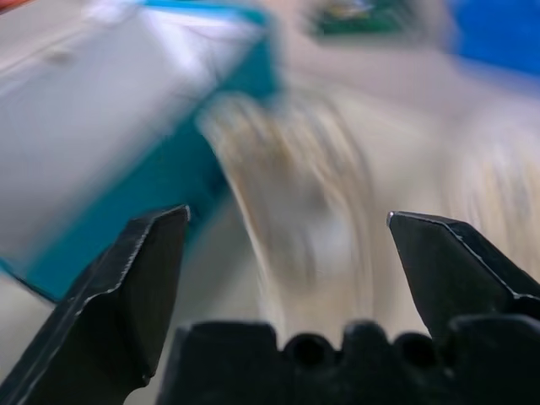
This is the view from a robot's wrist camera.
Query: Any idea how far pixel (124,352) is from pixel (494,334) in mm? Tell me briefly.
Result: Around 64 millimeters.
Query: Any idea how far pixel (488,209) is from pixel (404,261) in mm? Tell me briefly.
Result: Around 107 millimeters.
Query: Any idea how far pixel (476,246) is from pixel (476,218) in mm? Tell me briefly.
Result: Around 117 millimeters.
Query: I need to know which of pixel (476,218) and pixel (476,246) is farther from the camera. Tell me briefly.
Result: Pixel (476,218) is further.
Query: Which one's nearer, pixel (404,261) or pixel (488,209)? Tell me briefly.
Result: Pixel (404,261) is nearer.
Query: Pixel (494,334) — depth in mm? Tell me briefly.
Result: Roughly 52 millimeters.
